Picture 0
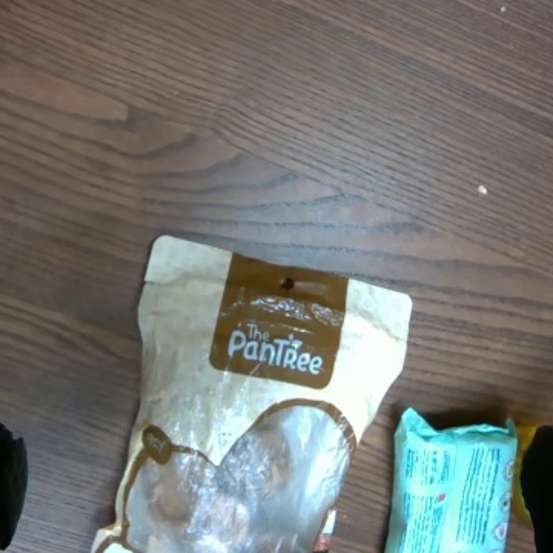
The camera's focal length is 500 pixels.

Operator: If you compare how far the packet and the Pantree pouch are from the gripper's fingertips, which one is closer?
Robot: Pantree pouch
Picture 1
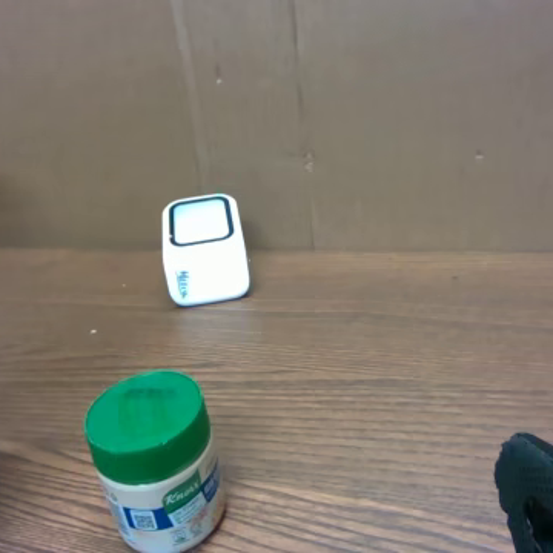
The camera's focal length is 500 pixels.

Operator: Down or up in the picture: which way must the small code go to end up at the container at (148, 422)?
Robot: up
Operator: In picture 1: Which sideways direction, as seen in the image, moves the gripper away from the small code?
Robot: right
